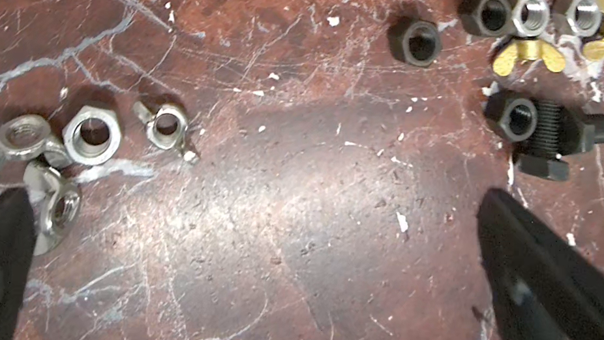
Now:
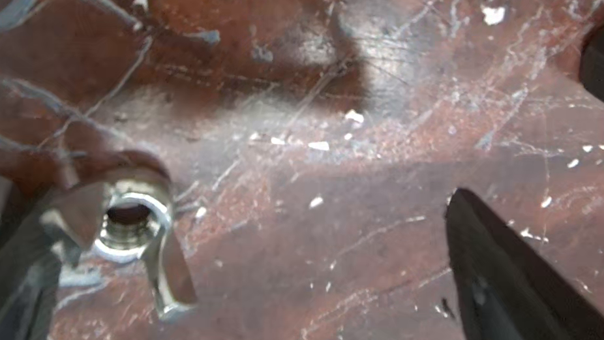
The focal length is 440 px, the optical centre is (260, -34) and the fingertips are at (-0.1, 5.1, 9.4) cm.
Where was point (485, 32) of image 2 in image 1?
[331, 30]
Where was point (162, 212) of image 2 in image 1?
[183, 124]
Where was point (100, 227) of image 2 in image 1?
[154, 133]
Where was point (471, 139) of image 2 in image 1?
[340, 91]
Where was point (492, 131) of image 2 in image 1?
[351, 86]
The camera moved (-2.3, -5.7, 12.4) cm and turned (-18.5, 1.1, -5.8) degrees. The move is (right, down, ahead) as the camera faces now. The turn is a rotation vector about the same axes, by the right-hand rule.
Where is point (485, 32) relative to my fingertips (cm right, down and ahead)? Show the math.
Same point in image 1: (331, 30)
Lens distortion: small
Without the rotation = (331, 30) rotated by (18.5, -1.1, 5.8) degrees = (323, -107)
Parallax in x = 323 - 485 = -162 px
Pixels from centre = 323 - 260 = 63 px
Depth = (focal length * move right - pixels from centre * move ahead) / parallax = (440 * (-2.3) - 63 * 12.4) / (-162) = (-1012 - 781.2) / (-162) = -1793.2 / (-162) = 11.1 cm
Right of the camera = (x - centre x) * depth / focal length = (485 - 260) * 11.1 / 440 = 5.7 cm
Down from the camera = (y - centre y) * depth / focal length = (32 - (-34)) * 11.1 / 440 = 1.7 cm
Offset = (right, down, depth) - fingertips = (5.7, 1.7, 11.1) - (-0.1, 5.1, 9.4) = (5.8, -3.4, 1.7) cm
Between the fingers? no
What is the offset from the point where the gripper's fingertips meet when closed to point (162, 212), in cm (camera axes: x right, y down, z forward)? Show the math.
Same point in image 1: (183, 124)
Lens distortion: small
Without the rotation = (183, 124) rotated by (18.5, -1.1, 5.8) degrees = (171, -32)
Parallax in y = -32 - 212 = -244 px
Pixels from centre = -32 - (-34) = 2 px
Depth = (focal length * move down - pixels from centre * move ahead) / parallax = (440 * (-5.7) - 2 * 12.4) / (-244) = (-2508 - 24.8) / (-244) = -2532.8 / (-244) = 10.4 cm
Right of the camera ≈ -2.3 cm
Down from the camera ≈ 5.4 cm
Offset = (right, down, depth) - fingertips = (-2.3, 5.4, 10.4) - (-0.1, 5.1, 9.4) = (-2.2, 0.3, 1.0) cm
Between the fingers? maybe
